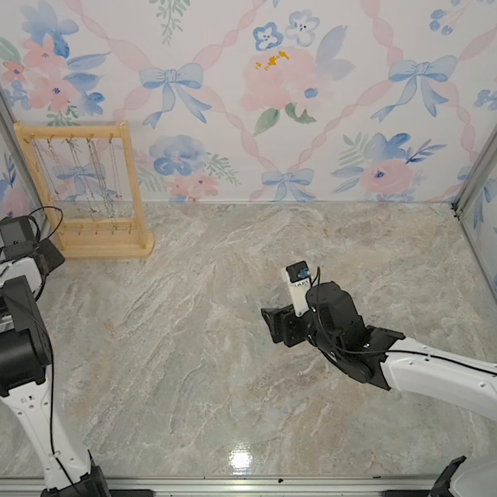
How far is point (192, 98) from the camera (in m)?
1.021
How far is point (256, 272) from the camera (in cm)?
109.4
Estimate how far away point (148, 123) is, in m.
1.072
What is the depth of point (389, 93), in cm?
100.9
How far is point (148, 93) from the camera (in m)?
1.012
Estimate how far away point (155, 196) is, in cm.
124.6
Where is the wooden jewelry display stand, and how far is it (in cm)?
(122, 238), 112.8 cm
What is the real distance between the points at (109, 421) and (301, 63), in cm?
85.1
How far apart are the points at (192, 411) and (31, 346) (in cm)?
41.6
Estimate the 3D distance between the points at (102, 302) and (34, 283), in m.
0.293
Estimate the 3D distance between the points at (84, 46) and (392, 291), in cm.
89.4
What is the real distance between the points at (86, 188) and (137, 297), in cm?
39.3
